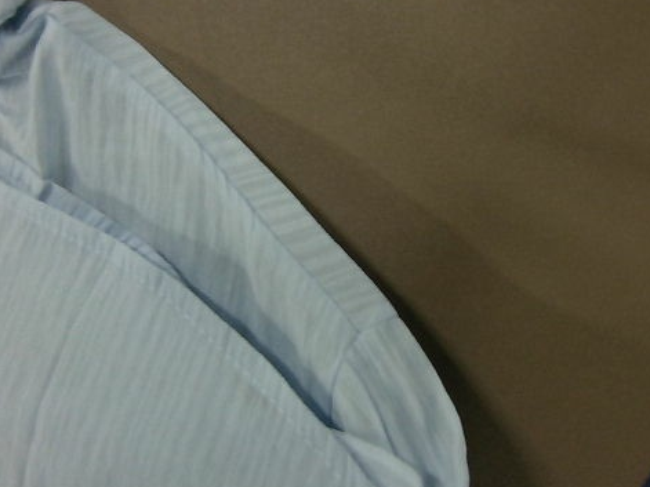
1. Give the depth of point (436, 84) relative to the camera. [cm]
about 18.1 cm
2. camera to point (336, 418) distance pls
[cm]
about 18.5 cm
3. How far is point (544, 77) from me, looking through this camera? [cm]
about 17.1 cm
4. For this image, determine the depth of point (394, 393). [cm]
about 17.6 cm
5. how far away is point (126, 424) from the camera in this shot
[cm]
about 22.1 cm
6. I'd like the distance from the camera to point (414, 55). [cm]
about 18.3 cm
